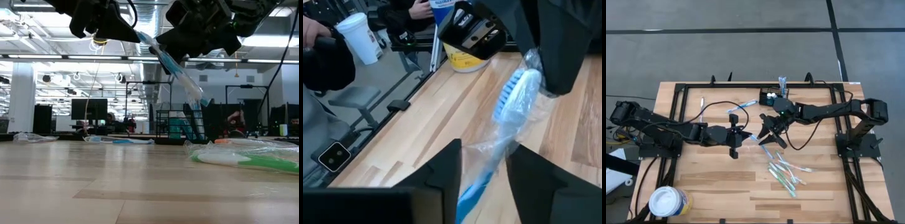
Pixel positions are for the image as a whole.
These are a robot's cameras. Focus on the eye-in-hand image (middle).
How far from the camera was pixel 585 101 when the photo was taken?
331 mm

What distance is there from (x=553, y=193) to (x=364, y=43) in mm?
3244

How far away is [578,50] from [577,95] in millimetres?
305

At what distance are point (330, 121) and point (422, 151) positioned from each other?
23.84 inches

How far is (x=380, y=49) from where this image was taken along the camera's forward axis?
3.21m

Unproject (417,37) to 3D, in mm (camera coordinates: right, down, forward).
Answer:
(-125, -274, 748)

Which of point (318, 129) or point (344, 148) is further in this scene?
point (318, 129)

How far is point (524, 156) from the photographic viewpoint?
81 millimetres

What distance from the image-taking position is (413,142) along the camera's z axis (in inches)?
15.29

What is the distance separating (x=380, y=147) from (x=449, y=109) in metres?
0.15

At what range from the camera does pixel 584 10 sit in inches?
3.68

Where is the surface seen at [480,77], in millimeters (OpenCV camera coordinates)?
(68, -80, 477)

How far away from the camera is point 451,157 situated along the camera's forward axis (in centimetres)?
8.1

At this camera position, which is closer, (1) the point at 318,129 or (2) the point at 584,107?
(2) the point at 584,107

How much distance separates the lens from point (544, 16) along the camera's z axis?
0.09m

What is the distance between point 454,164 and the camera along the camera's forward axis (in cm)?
7.6

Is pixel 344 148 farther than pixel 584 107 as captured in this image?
Yes
